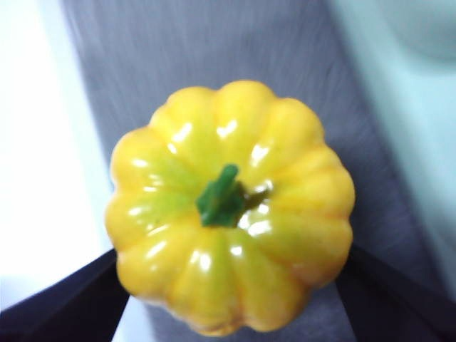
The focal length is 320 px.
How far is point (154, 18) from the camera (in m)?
0.212
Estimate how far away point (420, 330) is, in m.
0.070
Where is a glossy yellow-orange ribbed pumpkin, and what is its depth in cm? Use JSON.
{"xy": [229, 206], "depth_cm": 9.0}
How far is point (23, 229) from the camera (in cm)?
19.4
